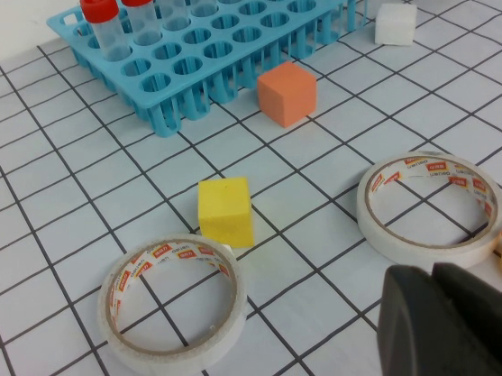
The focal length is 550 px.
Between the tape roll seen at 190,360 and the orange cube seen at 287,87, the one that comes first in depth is the tape roll.
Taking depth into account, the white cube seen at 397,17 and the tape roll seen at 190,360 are 37.2 centimeters apart.
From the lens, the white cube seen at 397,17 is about 51.6 centimeters away.
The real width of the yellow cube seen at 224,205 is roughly 3.5 centimeters.
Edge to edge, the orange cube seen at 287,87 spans 5.5 centimeters.
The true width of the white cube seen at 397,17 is 3.5 centimeters.
